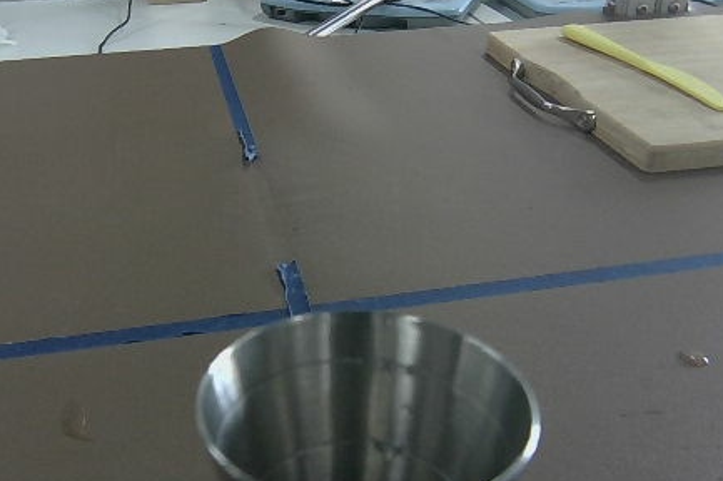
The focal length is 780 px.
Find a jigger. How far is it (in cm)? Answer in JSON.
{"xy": [371, 436], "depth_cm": 20.4}
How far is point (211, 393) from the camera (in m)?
0.185
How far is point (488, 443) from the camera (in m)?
0.185
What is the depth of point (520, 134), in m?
0.488
